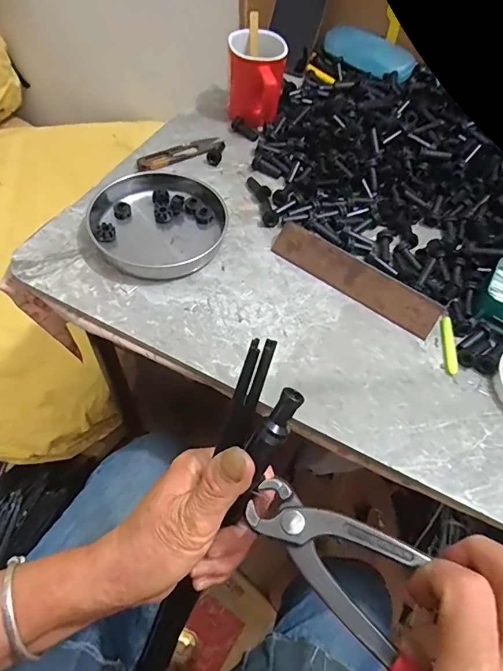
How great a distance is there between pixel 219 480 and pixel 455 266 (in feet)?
1.22

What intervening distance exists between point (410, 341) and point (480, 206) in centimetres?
22.3

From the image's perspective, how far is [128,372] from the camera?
3.183 feet

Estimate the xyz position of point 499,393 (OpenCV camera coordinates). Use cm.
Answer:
(23.0, 5.3, 40.0)

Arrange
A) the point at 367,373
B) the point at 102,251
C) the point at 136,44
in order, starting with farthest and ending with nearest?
1. the point at 136,44
2. the point at 102,251
3. the point at 367,373

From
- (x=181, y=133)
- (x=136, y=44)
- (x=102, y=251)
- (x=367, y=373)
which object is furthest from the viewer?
(x=136, y=44)

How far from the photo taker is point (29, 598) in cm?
24.0

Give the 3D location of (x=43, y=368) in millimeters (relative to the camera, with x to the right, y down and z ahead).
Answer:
(-417, 65, 864)

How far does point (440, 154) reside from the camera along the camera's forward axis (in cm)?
54.3

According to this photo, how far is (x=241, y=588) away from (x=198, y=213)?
0.85 meters

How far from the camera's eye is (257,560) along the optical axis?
0.97 metres

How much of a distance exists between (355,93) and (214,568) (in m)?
0.61

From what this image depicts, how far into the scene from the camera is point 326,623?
487mm

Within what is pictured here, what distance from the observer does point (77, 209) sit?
18.86 inches

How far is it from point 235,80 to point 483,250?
38.0 centimetres

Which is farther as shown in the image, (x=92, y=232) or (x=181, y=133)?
(x=181, y=133)

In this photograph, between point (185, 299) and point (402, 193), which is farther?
point (402, 193)

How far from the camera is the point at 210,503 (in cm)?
23.6

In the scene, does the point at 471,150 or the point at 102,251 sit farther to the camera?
the point at 471,150

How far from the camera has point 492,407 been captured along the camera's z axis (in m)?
0.39

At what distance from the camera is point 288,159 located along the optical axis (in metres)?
0.55

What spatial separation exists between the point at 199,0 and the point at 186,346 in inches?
51.37

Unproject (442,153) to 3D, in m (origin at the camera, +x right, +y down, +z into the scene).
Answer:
(0.240, -0.229, 0.544)
